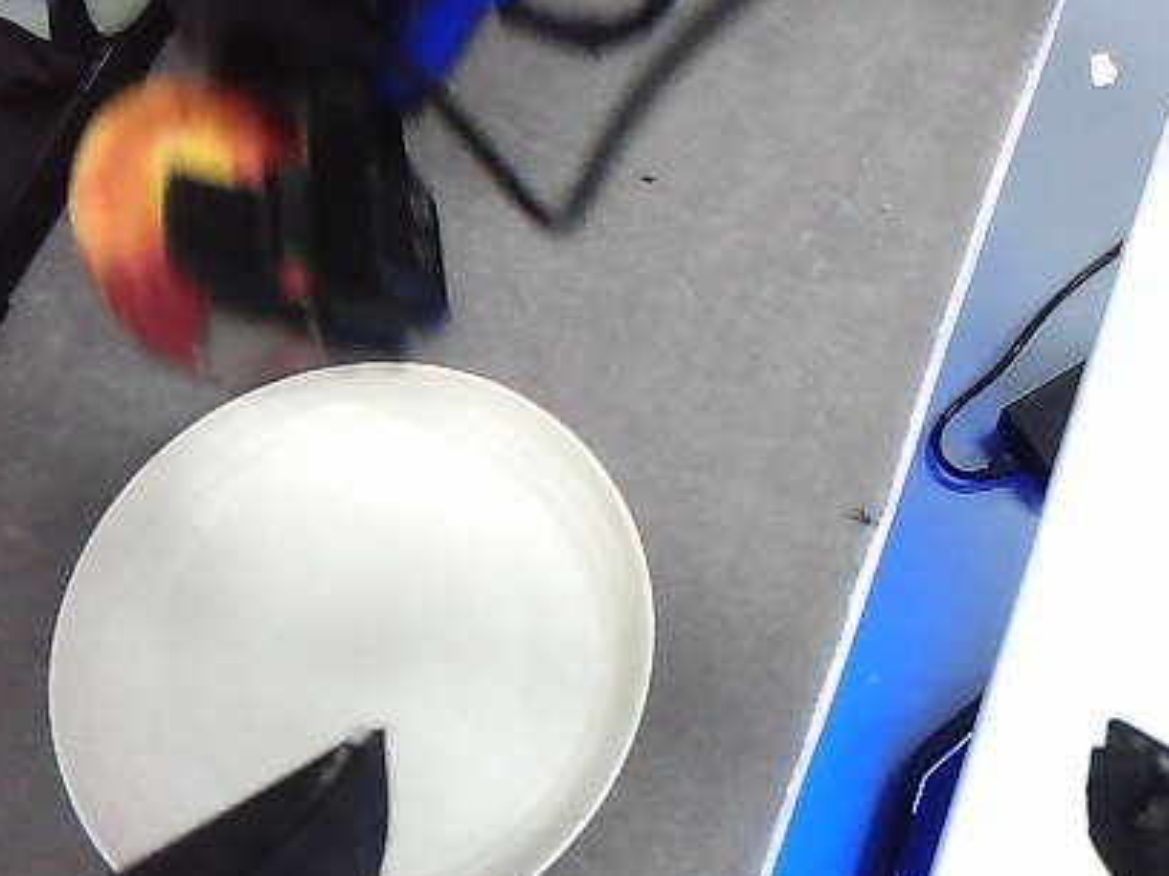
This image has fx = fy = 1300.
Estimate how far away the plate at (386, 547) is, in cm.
44.4
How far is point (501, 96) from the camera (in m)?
0.525
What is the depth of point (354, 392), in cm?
46.4
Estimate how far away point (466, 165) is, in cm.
51.6
